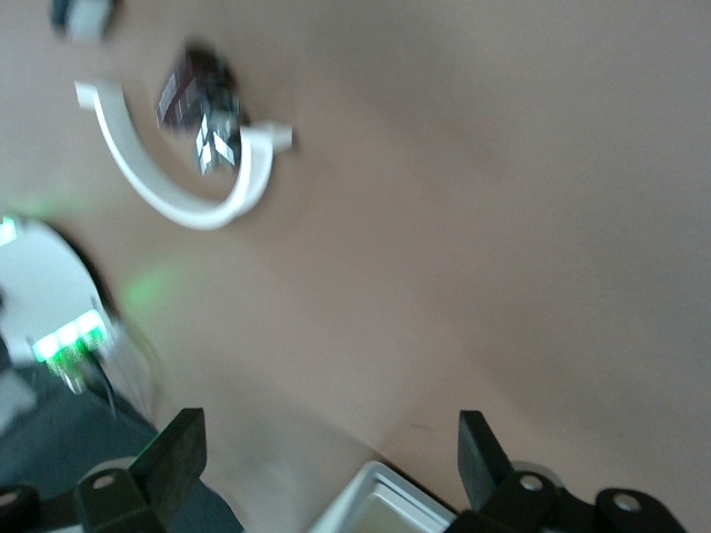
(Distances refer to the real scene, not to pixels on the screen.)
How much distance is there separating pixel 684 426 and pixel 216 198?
1.211 feet

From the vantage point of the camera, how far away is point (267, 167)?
30.7 cm

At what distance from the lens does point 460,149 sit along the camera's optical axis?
24.4 centimetres

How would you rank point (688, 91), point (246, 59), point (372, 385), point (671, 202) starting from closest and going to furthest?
point (688, 91)
point (671, 202)
point (246, 59)
point (372, 385)

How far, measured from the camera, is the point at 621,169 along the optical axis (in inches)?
8.31

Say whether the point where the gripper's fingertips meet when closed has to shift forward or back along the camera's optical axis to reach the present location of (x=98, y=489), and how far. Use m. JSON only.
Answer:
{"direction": "back", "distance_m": 0.062}

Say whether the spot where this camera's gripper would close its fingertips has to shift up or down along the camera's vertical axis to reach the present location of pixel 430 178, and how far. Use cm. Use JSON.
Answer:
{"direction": "up", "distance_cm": 11.9}

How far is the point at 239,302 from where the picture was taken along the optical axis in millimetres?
416

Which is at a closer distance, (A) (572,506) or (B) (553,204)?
(A) (572,506)

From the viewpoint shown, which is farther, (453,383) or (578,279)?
(453,383)

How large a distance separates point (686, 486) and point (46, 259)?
0.64 metres

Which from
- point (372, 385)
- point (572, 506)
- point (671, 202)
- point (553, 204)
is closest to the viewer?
point (572, 506)

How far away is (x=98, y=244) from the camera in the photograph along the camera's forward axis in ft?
1.61

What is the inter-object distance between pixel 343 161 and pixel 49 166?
0.37 m

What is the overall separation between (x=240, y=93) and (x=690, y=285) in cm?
29.5

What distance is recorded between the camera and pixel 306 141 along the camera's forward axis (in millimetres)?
290

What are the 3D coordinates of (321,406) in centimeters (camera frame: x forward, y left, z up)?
(43.9, 3.8, -13.9)

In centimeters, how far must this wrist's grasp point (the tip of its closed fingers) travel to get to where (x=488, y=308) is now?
16.0

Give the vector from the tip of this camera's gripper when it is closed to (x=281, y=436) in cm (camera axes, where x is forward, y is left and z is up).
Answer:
(34.5, 8.2, -13.5)

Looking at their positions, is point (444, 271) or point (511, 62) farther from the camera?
point (444, 271)

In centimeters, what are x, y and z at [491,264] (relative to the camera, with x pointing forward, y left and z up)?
(27.0, -8.3, 0.4)

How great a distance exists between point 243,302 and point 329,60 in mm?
241

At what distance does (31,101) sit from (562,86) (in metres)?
0.47

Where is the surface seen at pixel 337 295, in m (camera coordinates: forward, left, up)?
(0.348, 0.018, -0.020)

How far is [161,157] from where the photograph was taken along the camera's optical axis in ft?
1.20

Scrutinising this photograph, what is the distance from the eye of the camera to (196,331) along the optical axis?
1.578 feet

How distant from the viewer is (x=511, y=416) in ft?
1.07
